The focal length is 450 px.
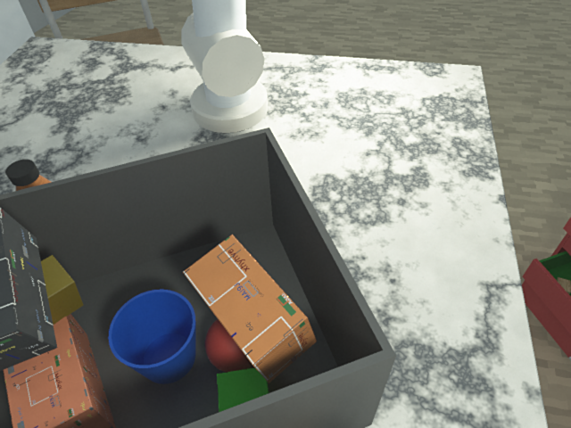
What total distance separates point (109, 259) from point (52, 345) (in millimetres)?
196

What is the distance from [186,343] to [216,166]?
20.5 cm

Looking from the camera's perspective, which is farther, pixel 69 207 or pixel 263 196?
pixel 263 196

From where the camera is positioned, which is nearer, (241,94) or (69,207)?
(69,207)

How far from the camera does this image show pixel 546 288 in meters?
1.400

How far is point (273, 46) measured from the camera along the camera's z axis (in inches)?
109.43

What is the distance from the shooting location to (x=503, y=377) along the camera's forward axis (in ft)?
1.646

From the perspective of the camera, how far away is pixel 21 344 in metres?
0.373

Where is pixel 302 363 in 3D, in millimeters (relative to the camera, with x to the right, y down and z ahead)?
(20, 170, 516)

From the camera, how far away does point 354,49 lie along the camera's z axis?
8.953 ft

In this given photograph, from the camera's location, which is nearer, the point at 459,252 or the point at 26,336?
the point at 26,336

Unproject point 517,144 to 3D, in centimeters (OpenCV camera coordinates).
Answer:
(108.2, -32.2, 211.7)

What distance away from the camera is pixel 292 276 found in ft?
1.947

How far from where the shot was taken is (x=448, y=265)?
60.2 centimetres

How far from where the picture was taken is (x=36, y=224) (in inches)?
19.95

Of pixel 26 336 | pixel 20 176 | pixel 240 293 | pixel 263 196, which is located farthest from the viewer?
pixel 263 196

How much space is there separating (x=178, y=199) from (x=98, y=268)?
14.9 cm

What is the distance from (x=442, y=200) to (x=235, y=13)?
415 millimetres

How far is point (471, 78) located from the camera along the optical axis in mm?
888

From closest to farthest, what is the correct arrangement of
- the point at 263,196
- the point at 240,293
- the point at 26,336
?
the point at 26,336
the point at 240,293
the point at 263,196

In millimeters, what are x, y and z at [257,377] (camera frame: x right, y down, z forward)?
(-29, 168, 467)

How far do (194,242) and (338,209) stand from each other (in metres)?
0.215

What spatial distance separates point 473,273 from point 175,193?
15.47 inches
